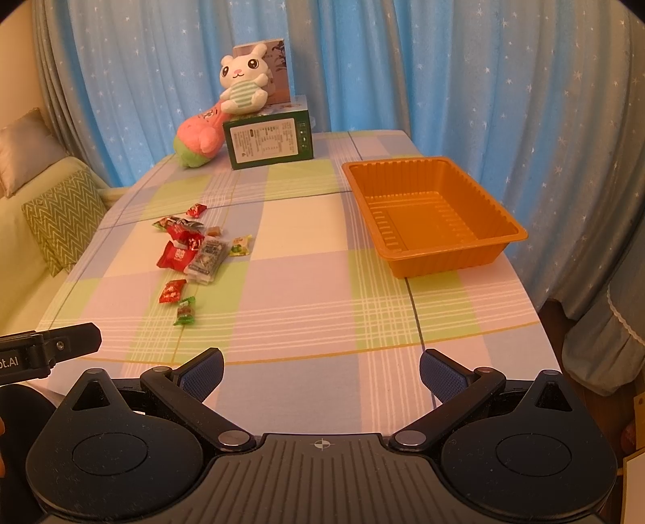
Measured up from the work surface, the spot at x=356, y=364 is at 0.0 centimetres.
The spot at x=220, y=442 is 22.4 centimetres above the work surface.
